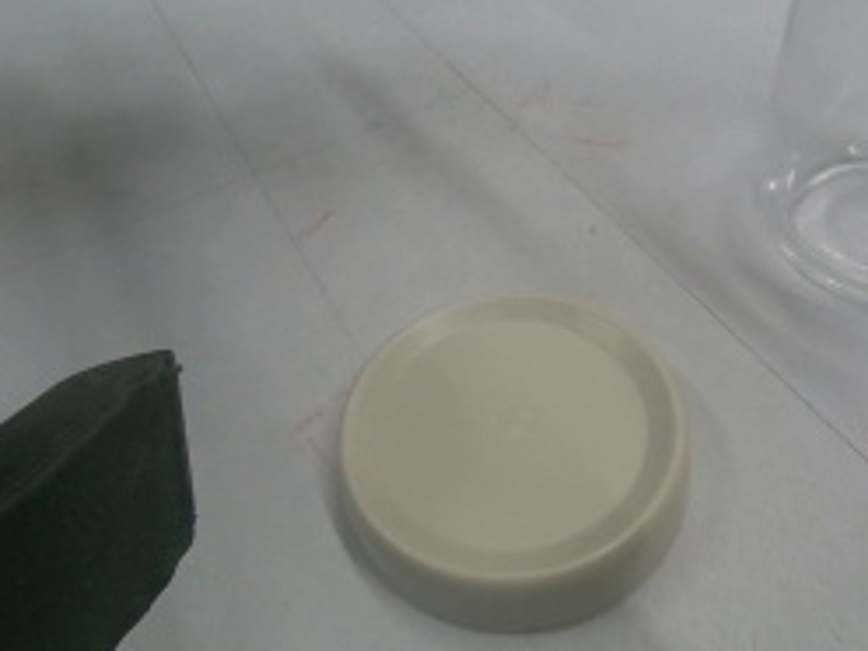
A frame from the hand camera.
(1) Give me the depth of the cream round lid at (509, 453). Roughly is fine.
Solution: 172 mm
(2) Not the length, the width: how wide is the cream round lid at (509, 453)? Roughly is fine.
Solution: 78 mm
